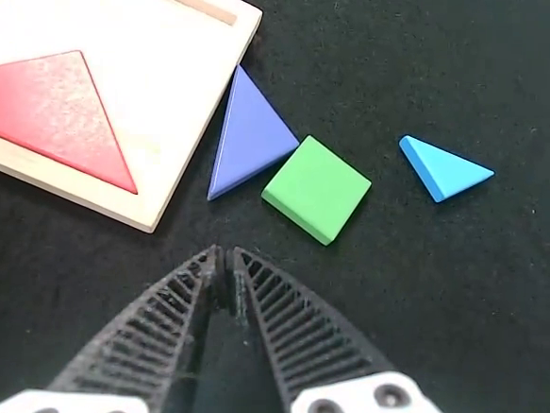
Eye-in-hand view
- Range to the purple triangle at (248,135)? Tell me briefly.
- It's about 18.3 cm away.
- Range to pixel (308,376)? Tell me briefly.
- It's about 8.6 cm away.
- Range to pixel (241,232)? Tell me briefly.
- It's about 17.5 cm away.
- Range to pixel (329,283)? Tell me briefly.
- It's about 17.7 cm away.
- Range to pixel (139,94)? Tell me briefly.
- It's about 18.2 cm away.
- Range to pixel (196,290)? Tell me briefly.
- It's about 11.2 cm away.
